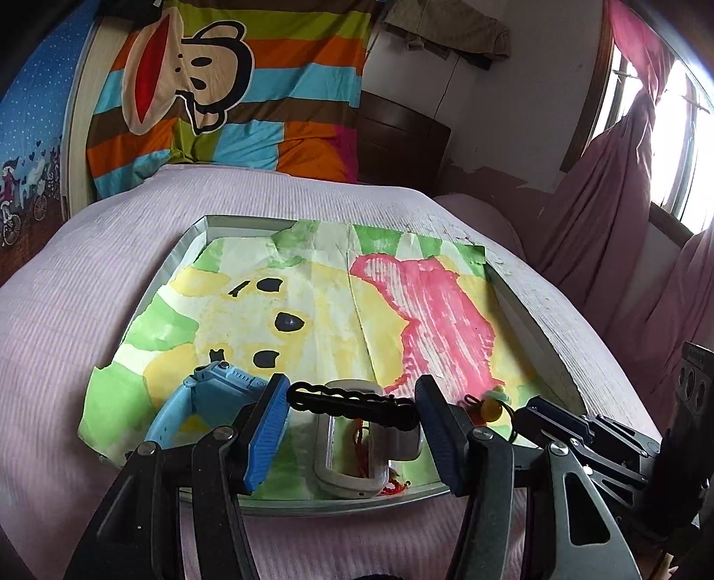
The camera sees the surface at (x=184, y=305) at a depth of one hundred eighty-two millimetres.
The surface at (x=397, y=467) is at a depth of one hundred forty-three millimetres.
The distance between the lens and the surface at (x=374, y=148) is one thousand three hundred fifty millimetres.
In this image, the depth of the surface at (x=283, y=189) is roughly three hundred sixty-six millimetres.
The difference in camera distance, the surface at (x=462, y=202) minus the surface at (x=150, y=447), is nine hundred eighty-six millimetres.
